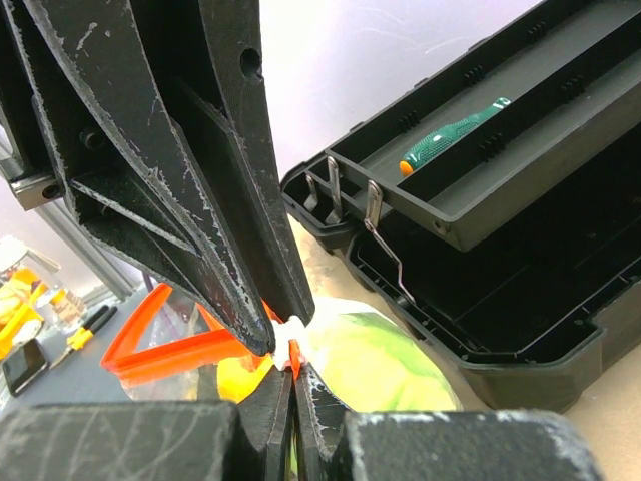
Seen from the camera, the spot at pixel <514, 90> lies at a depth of 33.6 centimetres.
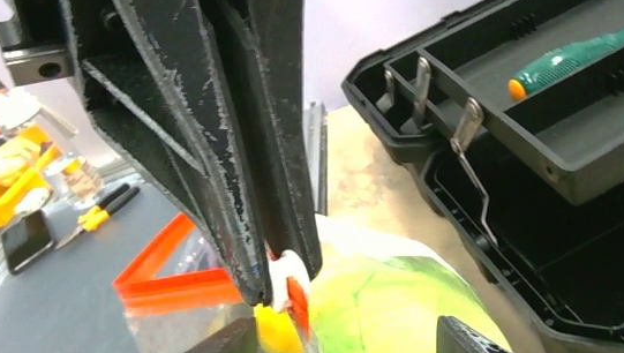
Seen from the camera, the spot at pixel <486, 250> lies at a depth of 30.5 centimetres.
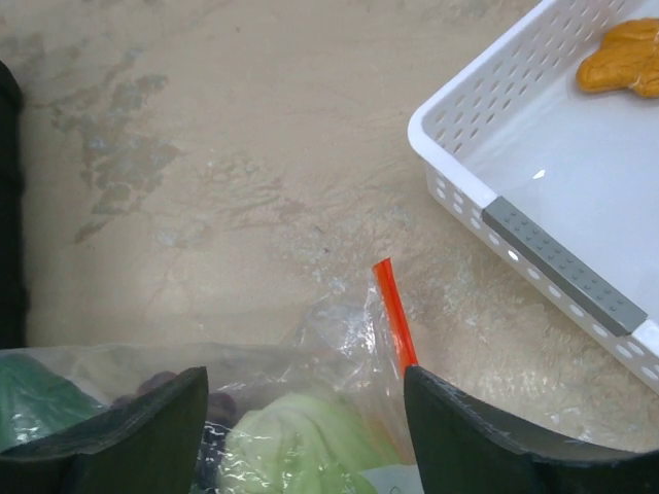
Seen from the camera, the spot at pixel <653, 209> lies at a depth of 27.6 centimetres.
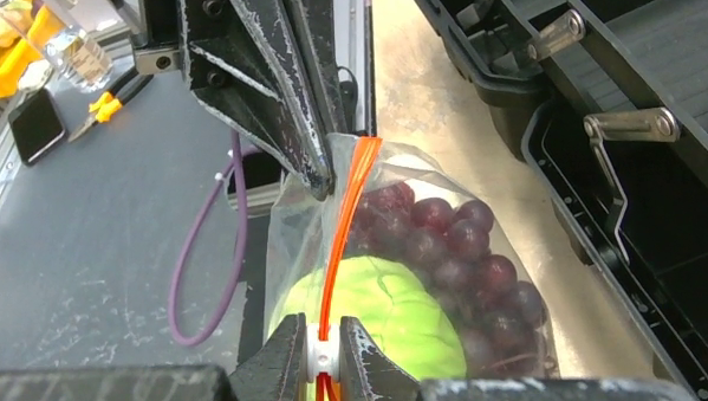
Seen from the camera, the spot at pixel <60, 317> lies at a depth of 50.8 centimetres.
